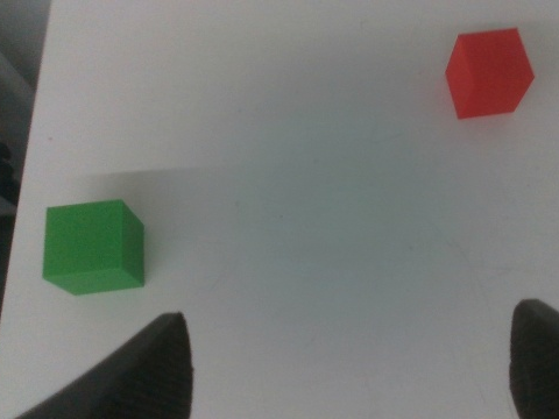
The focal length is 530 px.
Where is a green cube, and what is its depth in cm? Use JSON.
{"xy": [94, 257], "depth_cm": 34.2}
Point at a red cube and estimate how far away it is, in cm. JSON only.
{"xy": [490, 76], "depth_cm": 41.4}
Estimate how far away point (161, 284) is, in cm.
39.5
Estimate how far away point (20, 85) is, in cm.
62.5
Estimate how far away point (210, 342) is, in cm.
38.0
